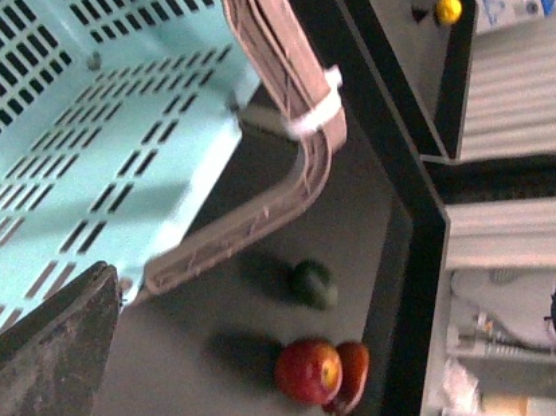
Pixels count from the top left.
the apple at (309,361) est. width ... 8.1 centimeters.
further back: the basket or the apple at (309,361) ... The apple.
